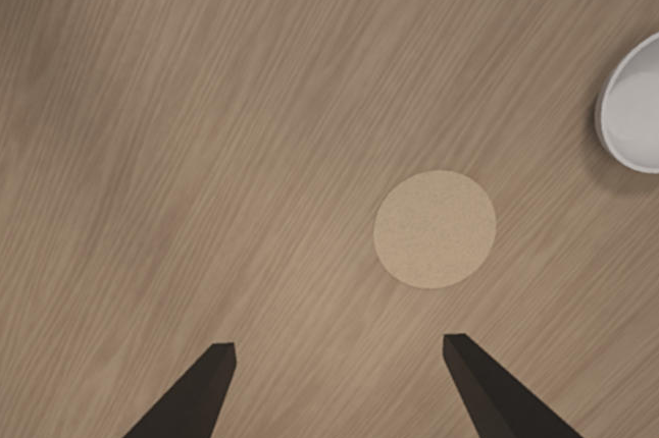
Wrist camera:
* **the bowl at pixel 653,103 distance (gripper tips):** 31.4 centimeters
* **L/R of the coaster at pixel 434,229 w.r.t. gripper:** right
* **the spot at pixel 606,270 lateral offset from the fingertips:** 23.8 centimeters right
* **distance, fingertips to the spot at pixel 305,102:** 21.1 centimeters
